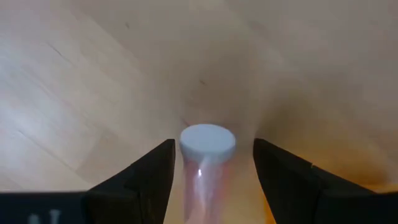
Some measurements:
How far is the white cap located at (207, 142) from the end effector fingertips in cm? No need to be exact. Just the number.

1

